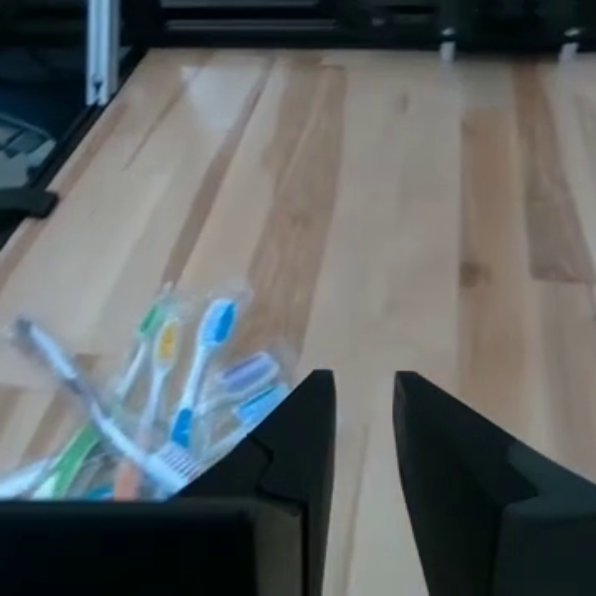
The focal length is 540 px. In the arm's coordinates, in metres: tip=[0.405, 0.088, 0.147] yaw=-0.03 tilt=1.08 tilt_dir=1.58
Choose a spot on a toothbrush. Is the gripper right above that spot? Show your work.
Toothbrush: at (219, 317)
Going straight down, the gripper lands at: (369, 590)
Offset right in the image ~ -0.072 m
Offset up in the image ~ 0.127 m
Image right, in the arm's axes = (cos(yaw), sin(yaw)) = (cos(-0.03), sin(-0.03)) = (1.000, -0.030)
Image up, in the arm's axes = (-sin(yaw), cos(yaw)) = (0.030, 1.000)
Move = offset right * image right + offset up * image up = -0.072 * (1.000, -0.030) + 0.127 * (0.030, 1.000) = (-0.068, 0.129) m
Goal = tip + move = (0.405, 0.088) + (-0.068, 0.129) = (0.337, 0.217) m
Distance to move = sqrt((-0.068)**2 + 0.129**2) = 0.146 m
Lined up (within 0.02 m)? 0.146 >= 0.02, so no
